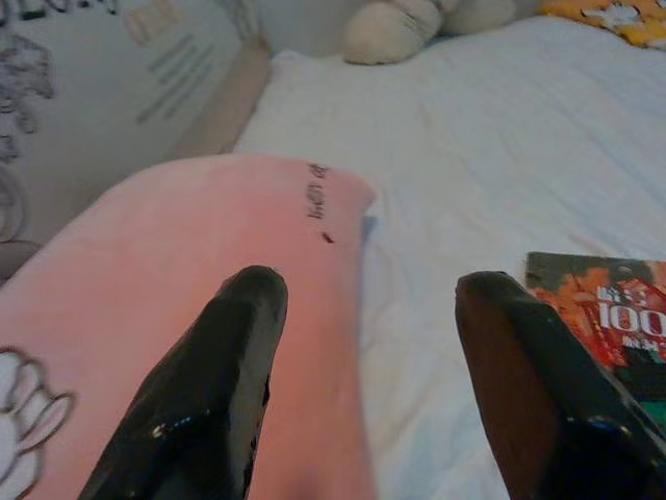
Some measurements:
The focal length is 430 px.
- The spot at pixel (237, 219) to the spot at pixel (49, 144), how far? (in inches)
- Around 8.1 in, point to point.
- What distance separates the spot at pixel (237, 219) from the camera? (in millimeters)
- About 286 mm.
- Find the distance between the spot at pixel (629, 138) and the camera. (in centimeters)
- Estimated at 51.8 cm.
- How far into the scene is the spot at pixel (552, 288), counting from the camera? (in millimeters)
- Approximately 341 mm.
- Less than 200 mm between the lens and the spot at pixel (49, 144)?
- no
